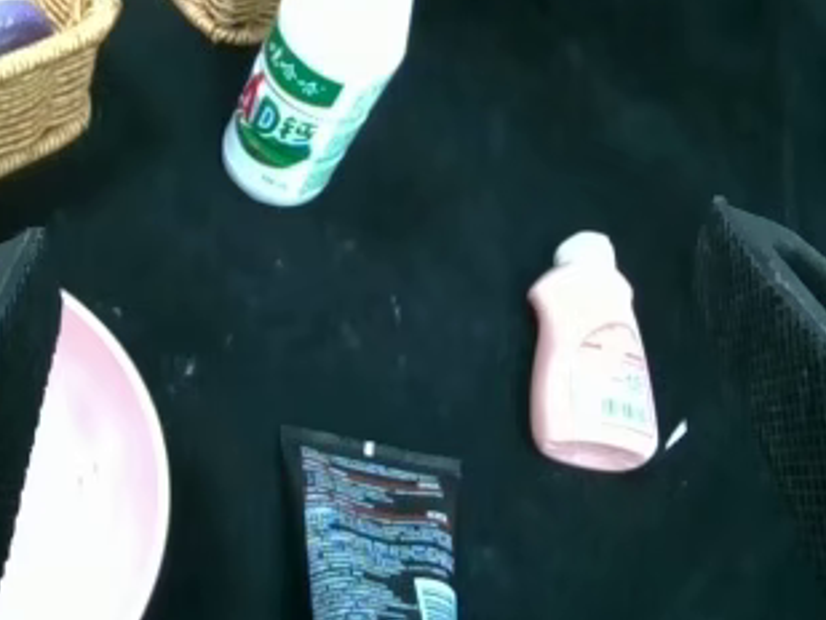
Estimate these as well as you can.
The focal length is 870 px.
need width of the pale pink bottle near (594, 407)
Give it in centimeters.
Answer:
4.9 cm
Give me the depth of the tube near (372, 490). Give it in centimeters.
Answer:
32.3 cm
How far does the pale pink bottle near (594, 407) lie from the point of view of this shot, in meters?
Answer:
0.358 m
